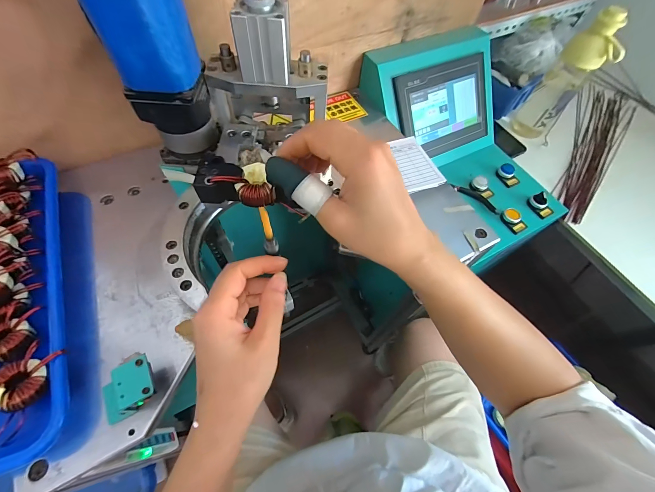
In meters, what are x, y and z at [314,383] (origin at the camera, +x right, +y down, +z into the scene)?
(-0.050, 0.552, 1.162)

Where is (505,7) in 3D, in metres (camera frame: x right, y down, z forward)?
(0.386, -0.517, 0.628)

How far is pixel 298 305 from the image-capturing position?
1.158m

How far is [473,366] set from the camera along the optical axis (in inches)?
11.24

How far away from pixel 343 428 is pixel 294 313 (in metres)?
0.450

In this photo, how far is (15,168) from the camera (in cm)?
33.0

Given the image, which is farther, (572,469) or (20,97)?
(20,97)

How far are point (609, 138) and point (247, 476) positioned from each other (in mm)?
1028

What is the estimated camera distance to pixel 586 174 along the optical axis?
637mm

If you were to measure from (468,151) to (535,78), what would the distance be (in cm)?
27.6

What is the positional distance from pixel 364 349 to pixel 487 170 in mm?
769

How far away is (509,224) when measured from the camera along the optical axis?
507 mm

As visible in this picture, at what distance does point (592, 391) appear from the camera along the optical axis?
24.5 centimetres

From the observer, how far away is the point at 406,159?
1.446 ft

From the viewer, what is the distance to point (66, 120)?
35.1 cm

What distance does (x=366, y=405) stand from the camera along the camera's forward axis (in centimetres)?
117.0

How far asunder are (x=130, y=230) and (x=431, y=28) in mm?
578

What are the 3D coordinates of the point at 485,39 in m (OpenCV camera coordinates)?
(0.292, -0.380, 0.536)

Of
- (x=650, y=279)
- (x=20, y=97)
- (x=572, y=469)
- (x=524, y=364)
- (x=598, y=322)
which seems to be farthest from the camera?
(x=598, y=322)

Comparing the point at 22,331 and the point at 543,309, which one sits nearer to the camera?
the point at 22,331

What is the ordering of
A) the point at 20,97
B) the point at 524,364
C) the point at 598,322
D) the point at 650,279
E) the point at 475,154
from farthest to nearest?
the point at 598,322
the point at 650,279
the point at 475,154
the point at 20,97
the point at 524,364

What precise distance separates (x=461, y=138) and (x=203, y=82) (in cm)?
48.7

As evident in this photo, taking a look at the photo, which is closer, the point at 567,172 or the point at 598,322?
the point at 567,172
